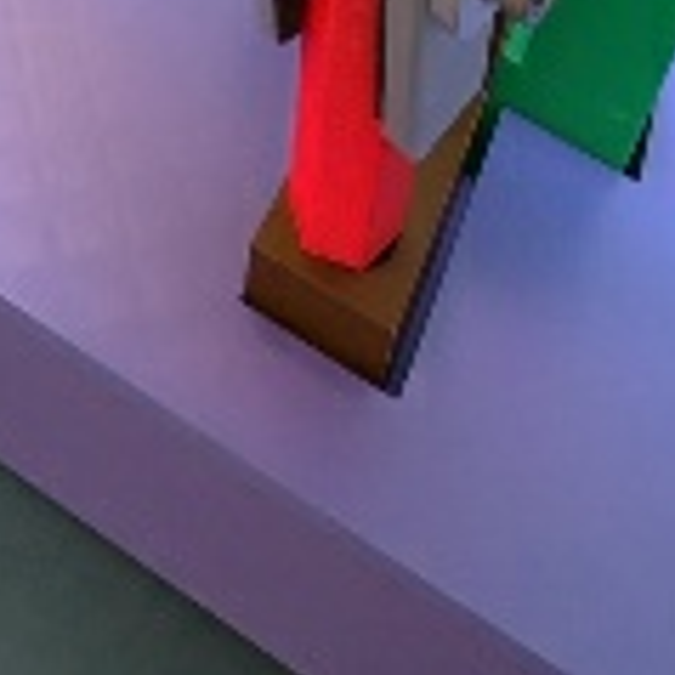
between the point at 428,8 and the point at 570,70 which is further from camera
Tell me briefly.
the point at 570,70
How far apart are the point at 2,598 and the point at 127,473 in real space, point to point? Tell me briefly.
Roughly 4.0 cm.
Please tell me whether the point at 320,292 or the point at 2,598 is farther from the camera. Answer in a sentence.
I'd go with the point at 2,598.
